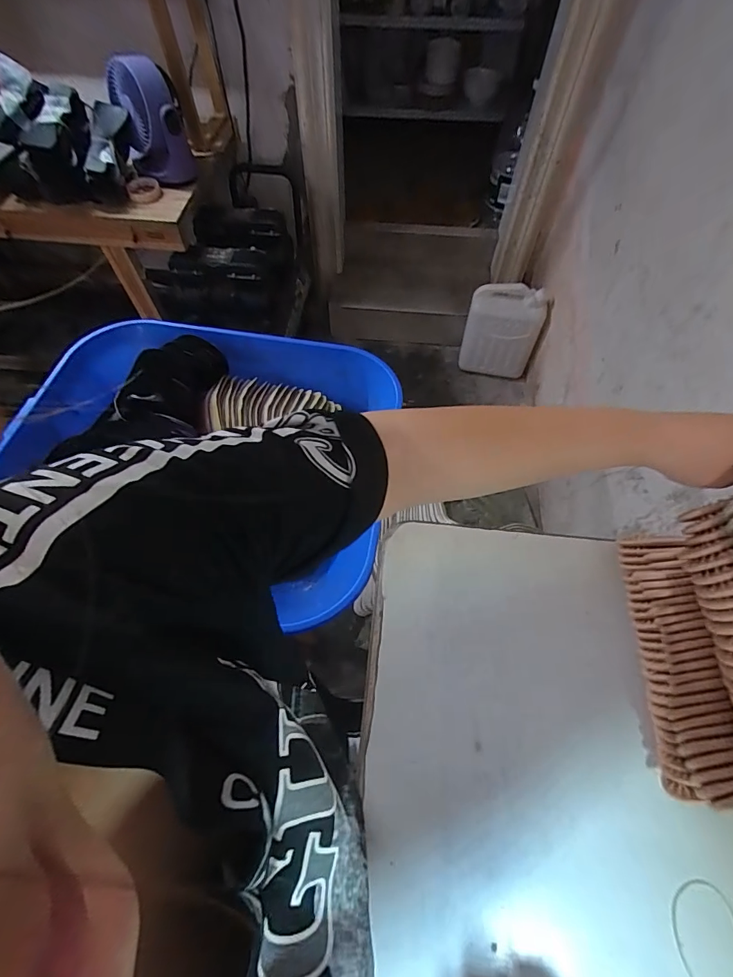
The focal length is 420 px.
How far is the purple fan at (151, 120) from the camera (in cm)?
107.2
